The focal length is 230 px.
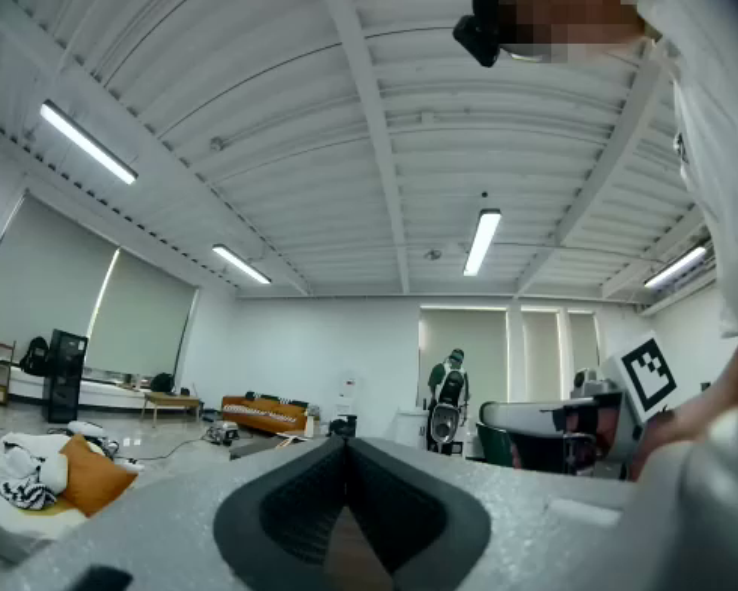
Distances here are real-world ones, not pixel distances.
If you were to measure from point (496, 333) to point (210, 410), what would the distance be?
5.959 m

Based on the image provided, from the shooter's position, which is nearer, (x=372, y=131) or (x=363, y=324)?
(x=372, y=131)

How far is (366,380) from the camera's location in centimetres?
377.0

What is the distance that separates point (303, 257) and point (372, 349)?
1.991 metres

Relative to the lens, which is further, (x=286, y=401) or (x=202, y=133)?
(x=286, y=401)

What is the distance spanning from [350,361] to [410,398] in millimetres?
1251

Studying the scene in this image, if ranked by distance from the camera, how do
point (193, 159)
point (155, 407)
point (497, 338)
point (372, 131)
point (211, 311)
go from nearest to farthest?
point (372, 131), point (193, 159), point (155, 407), point (497, 338), point (211, 311)

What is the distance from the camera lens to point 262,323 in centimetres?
467.1

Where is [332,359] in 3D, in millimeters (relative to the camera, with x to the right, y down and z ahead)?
(-678, 1186, 4049)

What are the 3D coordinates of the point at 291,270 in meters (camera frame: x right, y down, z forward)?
(-1.368, -0.462, 3.900)

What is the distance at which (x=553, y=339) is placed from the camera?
11.575ft

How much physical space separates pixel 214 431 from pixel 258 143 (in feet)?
12.126

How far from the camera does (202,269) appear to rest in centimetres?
409.6

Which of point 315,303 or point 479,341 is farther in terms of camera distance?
point 315,303

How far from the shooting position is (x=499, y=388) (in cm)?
343.2

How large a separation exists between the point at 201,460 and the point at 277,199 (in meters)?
3.100

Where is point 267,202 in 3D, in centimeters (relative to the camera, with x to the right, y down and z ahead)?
(-115.7, -110.9, 243.7)

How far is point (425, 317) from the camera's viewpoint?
162.97 inches

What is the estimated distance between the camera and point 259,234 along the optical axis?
3.010 metres

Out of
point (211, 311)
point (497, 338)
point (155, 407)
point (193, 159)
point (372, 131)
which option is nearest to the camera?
point (372, 131)

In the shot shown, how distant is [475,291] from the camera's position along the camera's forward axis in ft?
12.551

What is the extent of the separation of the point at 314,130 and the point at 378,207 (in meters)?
1.058

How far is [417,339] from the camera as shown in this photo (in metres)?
3.915
